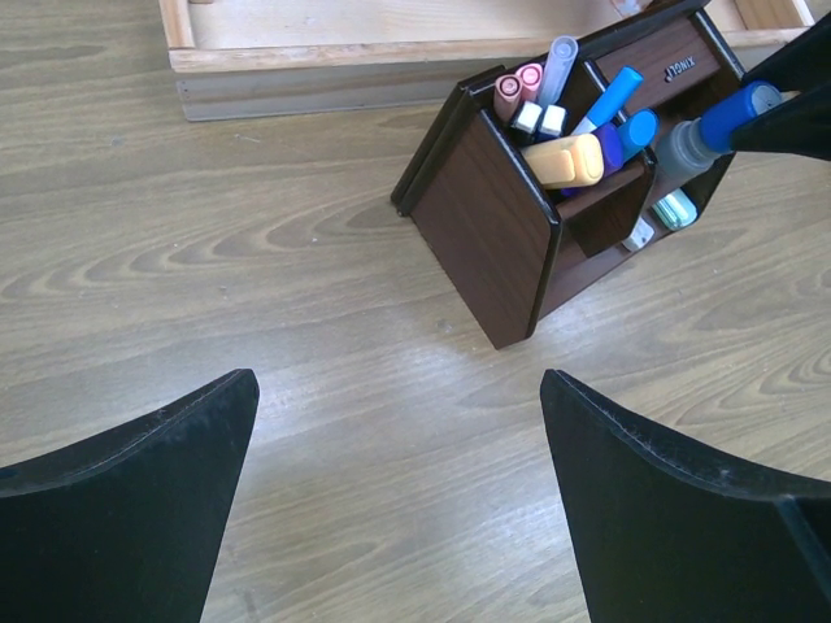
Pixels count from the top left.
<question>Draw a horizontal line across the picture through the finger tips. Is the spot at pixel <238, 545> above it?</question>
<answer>No.</answer>
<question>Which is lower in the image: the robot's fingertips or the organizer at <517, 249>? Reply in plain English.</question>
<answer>In the image, the robot's fingertips appear lower than the organizer at <517, 249>.</answer>
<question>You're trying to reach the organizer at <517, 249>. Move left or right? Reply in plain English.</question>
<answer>The organizer at <517, 249> is positioned to the gripper's right.</answer>
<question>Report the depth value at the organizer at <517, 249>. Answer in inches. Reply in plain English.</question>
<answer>The distance from the camera to the organizer at <517, 249> is 11.1 inches.</answer>
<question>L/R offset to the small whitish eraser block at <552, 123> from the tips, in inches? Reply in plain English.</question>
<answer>The off-center distance of the small whitish eraser block at <552, 123> from the gripper centerline is 2.8 inches to the right.</answer>
